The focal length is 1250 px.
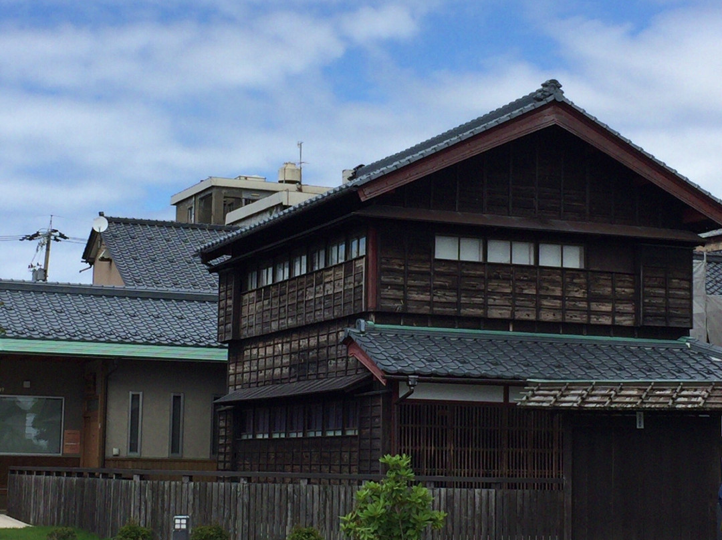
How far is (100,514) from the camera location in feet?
78.7

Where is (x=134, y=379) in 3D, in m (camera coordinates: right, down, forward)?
(-6.01, 2.91, 33.09)

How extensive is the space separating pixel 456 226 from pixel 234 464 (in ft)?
31.5

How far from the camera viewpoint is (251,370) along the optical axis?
30.2 m

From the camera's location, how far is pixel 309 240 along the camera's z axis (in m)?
27.1

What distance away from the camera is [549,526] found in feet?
66.6

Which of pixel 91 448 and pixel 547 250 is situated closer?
pixel 547 250

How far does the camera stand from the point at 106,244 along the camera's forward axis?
145ft

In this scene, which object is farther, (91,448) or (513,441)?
(91,448)

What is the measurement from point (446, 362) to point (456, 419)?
1.27 m

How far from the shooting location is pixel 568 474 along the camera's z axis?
2045cm

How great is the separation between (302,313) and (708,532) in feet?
32.5

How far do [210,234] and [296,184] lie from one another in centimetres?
2565

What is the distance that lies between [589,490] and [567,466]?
611mm

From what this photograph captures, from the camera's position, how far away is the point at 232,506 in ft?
70.4

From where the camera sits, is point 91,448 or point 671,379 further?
point 91,448

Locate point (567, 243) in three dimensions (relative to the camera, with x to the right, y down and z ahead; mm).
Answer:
(4186, -534, 25297)

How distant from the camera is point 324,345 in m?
26.0

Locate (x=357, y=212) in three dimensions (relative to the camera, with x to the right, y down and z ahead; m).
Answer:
(-0.06, -1.07, 23.50)

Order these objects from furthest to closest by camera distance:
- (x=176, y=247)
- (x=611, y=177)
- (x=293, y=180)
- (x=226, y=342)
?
(x=293, y=180) → (x=176, y=247) → (x=226, y=342) → (x=611, y=177)

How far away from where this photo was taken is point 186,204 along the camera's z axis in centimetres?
7862

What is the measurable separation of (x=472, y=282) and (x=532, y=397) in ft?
16.0

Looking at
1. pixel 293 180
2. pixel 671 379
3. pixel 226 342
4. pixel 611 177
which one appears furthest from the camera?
pixel 293 180
